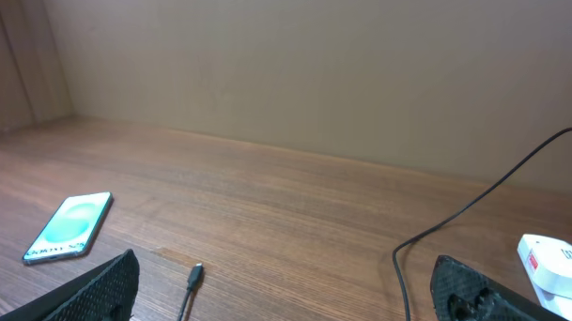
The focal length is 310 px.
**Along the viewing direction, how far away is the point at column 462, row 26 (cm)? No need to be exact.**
48 centimeters

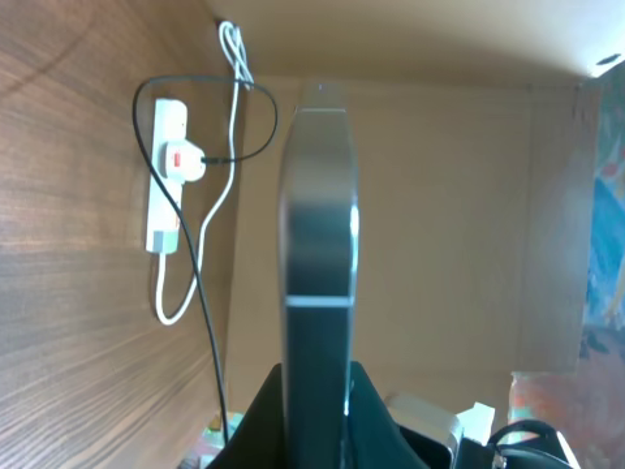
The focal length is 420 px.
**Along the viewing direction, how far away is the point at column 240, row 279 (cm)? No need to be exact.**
96 centimeters

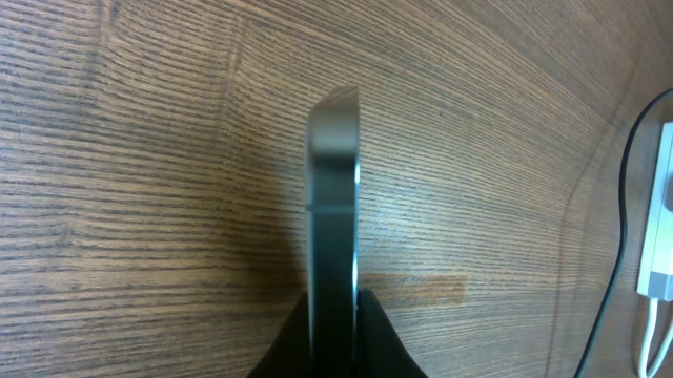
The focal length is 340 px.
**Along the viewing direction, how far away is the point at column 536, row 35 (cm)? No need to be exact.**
22 centimeters

